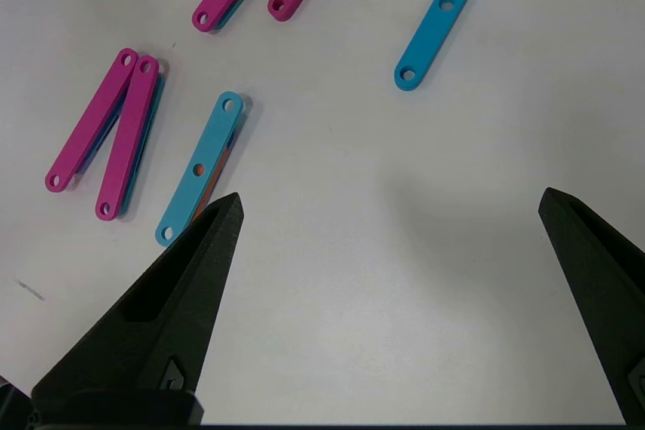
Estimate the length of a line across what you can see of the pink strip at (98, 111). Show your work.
Physical size ≈ 12.9 cm
Opposite edges: (52, 191), (134, 51)
Size in the image = sqrt((134 - 52)^2 + (191 - 51)^2) = 162 px
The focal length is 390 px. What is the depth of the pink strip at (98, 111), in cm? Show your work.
Distance from the camera = focal length * physical size / size in the image = 390 * 12.9 / 162 = 31.1 cm
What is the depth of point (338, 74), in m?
0.266
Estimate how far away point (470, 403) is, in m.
0.224
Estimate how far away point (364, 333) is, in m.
0.244
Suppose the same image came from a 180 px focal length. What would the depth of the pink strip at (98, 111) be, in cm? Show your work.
Distance from the camera = focal length * physical size / size in the image = 180 * 12.9 / 162 = 14.3 cm
